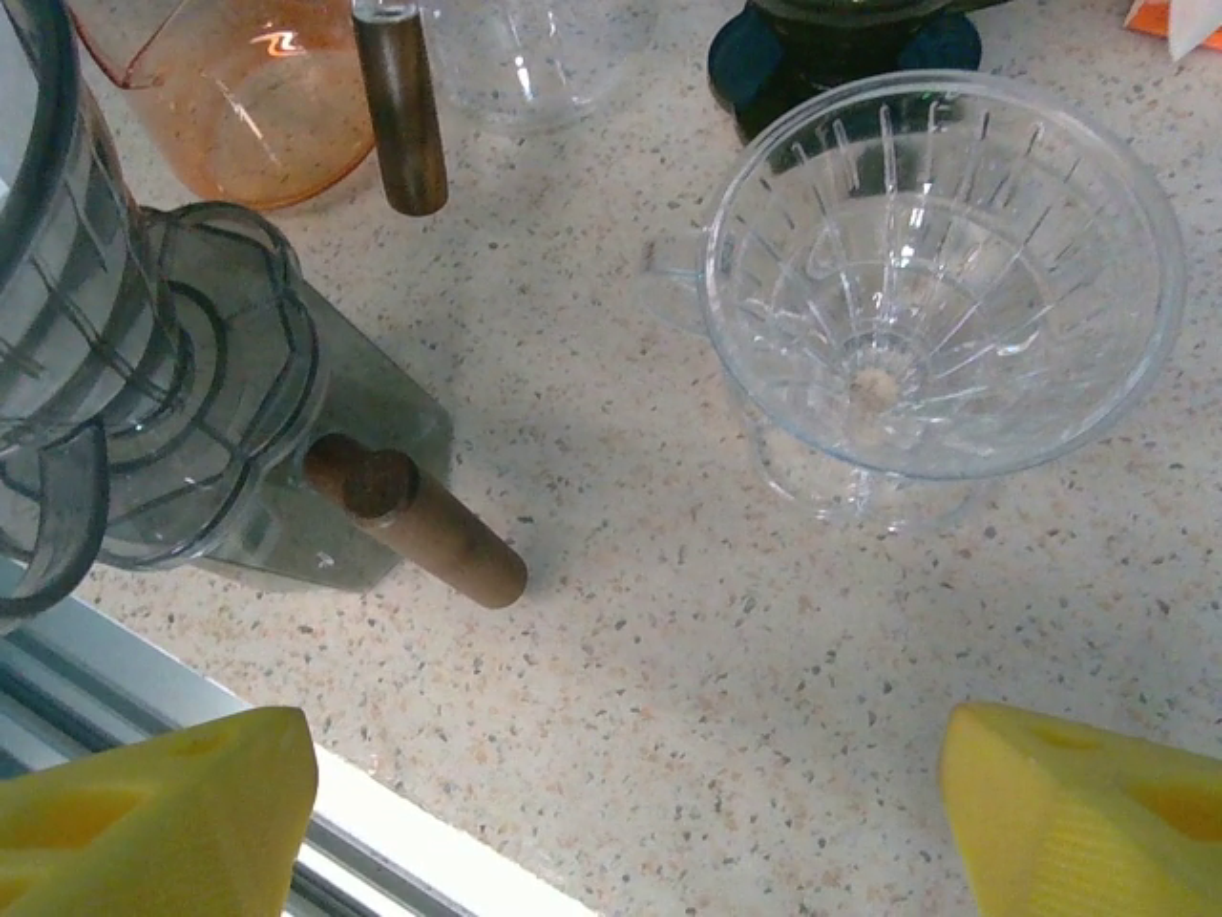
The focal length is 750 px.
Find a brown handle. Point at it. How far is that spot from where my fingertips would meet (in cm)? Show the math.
Where the fingertips would meet: pixel (624, 744), depth: about 9.3 cm
Brown handle: pixel (388, 495), depth: about 16.3 cm
Forward = object depth - fingertip depth = 16.3 - 9.3 = 7.0 cm
Right of the fingertips: about -5.1 cm
Down from the fingertips: about -2.8 cm
Distance = sqrt(forward^2 + right^2 + down^2) = sqrt(7.0^2 + (-5.1)^2 + (-2.8)^2) = 9.1 cm
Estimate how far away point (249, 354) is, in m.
0.172
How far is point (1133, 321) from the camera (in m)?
0.163
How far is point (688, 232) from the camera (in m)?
0.278
